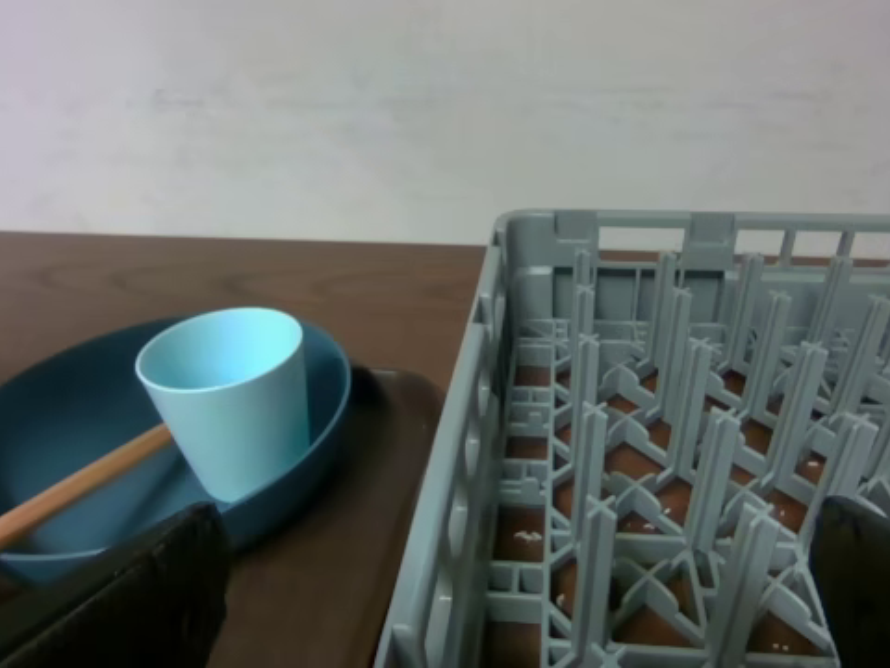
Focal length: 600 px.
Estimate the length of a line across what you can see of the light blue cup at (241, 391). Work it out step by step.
Real size ~ 6.8 cm
Opposite edges: (172, 432), (301, 356)
Apparent size = sqrt((301 - 172)**2 + (432 - 356)**2) = 150 px
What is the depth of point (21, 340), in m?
0.47
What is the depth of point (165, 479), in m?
0.33
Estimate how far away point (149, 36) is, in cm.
55.1
